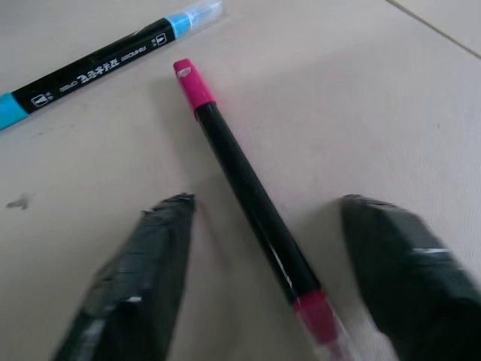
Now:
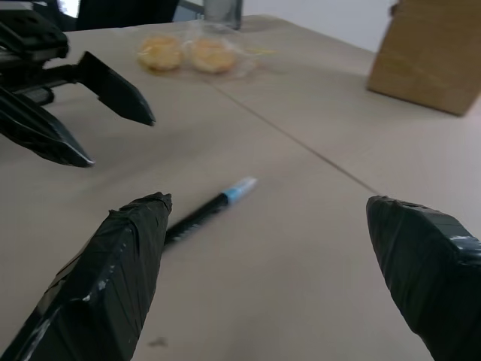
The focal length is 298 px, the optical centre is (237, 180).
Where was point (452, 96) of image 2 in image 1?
out of view
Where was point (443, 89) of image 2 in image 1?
out of view
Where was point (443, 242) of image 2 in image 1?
on the gripper
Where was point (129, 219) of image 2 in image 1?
on the gripper
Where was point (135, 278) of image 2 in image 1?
on the gripper
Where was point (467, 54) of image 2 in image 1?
out of view
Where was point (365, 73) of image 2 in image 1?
out of view
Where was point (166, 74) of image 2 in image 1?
out of view
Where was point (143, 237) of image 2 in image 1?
on the gripper
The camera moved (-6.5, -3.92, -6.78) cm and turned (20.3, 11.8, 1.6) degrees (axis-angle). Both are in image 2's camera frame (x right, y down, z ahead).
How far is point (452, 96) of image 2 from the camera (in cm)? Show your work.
In image 1: out of view, so can't triangulate
Depth by eye ≈ 39.3 cm
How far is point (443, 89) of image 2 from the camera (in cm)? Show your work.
In image 1: out of view, so can't triangulate
Depth by eye ≈ 39.3 cm
